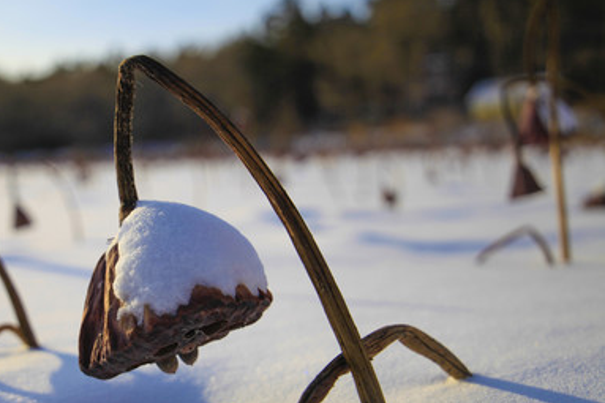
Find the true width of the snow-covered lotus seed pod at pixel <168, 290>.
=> ~101 mm
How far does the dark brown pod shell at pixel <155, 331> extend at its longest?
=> ~96 mm
